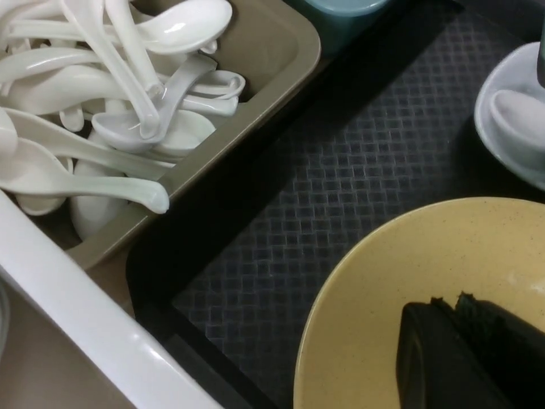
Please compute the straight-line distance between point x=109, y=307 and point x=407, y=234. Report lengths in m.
0.163
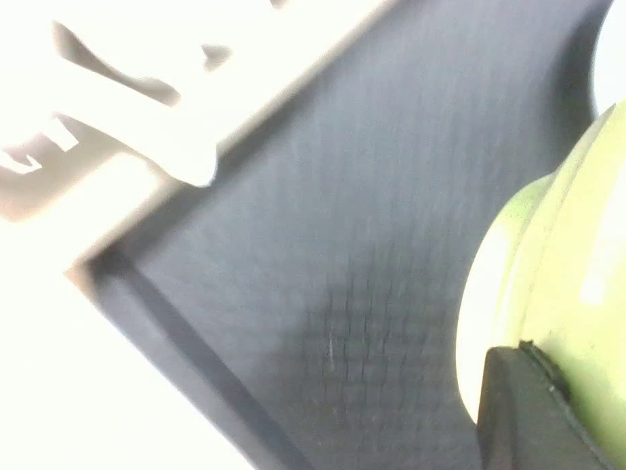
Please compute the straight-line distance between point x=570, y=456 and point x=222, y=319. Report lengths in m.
0.195
